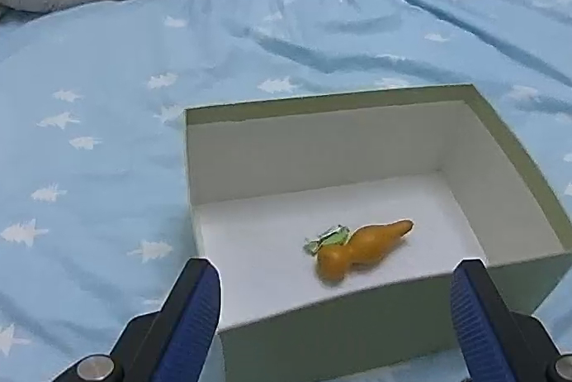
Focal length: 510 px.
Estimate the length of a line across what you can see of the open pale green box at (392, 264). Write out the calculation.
Actual size ≈ 20.7 cm
Endpoints: (358, 91), (411, 358)
Size in the image = √((411 − 358)² + (358 − 91)²) = 272 px
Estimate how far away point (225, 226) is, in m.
0.417
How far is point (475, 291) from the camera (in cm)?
10.3
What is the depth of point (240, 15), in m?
0.663
